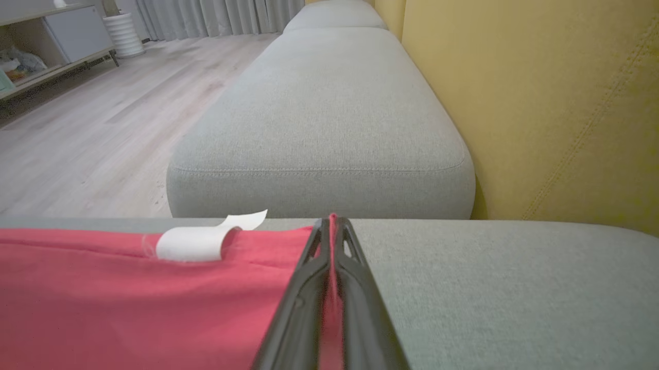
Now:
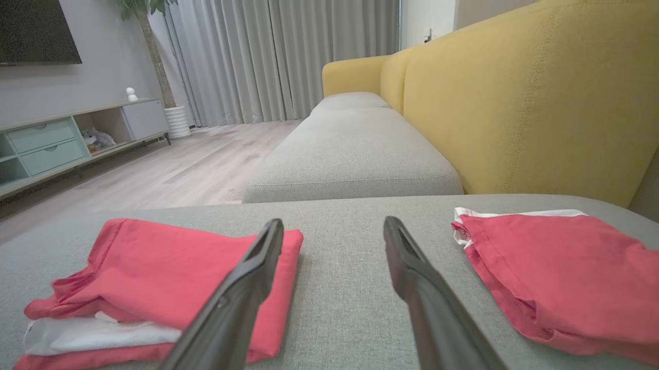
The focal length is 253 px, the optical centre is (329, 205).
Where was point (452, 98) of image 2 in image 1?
[479, 33]
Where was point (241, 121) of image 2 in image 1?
[204, 33]
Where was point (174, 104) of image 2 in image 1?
[117, 10]
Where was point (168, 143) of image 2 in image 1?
[115, 63]
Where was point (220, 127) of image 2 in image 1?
[180, 41]
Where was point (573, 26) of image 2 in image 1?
out of view
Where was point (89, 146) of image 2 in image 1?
[11, 72]
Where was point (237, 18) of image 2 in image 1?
out of view
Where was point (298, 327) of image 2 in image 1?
out of view
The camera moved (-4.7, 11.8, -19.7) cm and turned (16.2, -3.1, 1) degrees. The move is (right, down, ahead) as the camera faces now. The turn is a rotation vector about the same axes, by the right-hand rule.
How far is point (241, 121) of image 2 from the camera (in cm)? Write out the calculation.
Match in image 1: (204, 33)
Lens distortion: small
With the camera's turn undone = (204, 33) rotated by (-16.2, 3.1, -1) degrees = (233, 127)
Parallax in x = 233 - 241 = -8 px, too small to triangulate
Depth ≈ 369.0 cm
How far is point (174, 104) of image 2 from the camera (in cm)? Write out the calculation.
Match in image 1: (117, 10)
Lens distortion: too large to triangulate
Depth ≈ 304.6 cm
